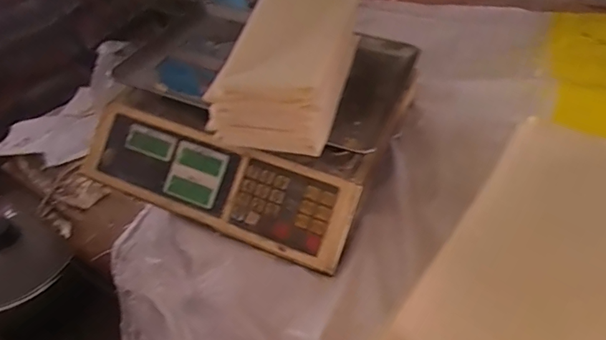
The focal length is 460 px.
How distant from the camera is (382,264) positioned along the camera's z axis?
0.479 m

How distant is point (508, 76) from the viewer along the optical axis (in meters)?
0.684

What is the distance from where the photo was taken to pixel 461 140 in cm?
60.7

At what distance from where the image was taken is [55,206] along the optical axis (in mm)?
813

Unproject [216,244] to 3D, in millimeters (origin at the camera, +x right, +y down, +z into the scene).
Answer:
(-96, 82, 507)

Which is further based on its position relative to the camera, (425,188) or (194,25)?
(194,25)

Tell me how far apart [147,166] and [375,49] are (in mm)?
331

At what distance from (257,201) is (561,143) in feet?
1.198

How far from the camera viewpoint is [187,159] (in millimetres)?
533

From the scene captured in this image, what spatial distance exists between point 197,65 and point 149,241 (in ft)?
0.832

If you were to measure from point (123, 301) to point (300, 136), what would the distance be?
40.2 cm

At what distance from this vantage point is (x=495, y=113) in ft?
2.071

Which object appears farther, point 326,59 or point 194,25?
point 194,25

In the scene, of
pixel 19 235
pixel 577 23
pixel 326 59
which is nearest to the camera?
pixel 326 59

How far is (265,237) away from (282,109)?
0.140 m

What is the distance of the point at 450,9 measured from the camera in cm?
91.3

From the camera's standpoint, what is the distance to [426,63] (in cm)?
71.2

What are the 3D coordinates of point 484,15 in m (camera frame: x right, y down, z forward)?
(0.348, -0.296, 0.891)

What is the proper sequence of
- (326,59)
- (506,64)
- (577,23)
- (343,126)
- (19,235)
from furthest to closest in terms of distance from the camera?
(19,235) > (577,23) > (506,64) > (343,126) > (326,59)

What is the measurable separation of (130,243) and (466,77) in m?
0.552

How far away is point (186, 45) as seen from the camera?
0.623m

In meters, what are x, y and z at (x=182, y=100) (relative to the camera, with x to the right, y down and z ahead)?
(-0.153, -0.088, 0.579)
